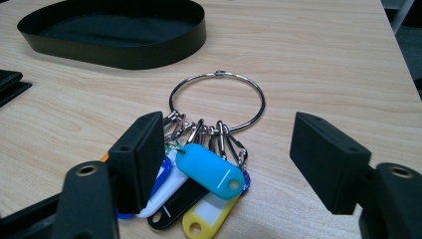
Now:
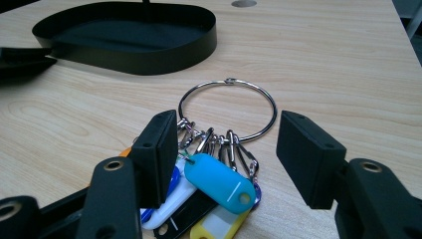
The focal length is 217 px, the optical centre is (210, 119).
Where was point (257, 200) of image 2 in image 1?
[246, 186]
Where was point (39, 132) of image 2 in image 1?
[30, 129]
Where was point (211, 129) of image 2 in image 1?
[201, 121]
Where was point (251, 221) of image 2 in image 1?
[240, 206]
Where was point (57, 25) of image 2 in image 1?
[43, 20]
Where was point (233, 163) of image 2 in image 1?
[223, 152]
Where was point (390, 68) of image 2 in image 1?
[374, 57]
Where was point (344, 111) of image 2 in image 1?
[330, 99]
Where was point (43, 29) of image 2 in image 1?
[28, 25]
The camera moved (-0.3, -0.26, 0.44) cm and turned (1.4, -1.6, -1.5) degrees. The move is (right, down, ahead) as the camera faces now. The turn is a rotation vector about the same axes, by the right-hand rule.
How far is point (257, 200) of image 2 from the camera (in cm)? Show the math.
Same point in image 1: (246, 186)
Lens distortion: small
Without the rotation = (246, 186) rotated by (-1.4, 1.6, 1.5) degrees = (251, 193)
Shift in y = 193 - 200 = -7 px, too small to triangulate
Depth by eye: about 13.4 cm
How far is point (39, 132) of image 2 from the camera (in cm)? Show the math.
Same point in image 1: (30, 129)
Lens distortion: small
Without the rotation = (30, 129) rotated by (-1.4, 1.6, 1.5) degrees = (40, 129)
Shift in y = 129 - 132 = -3 px, too small to triangulate
Depth by eye: about 19.9 cm
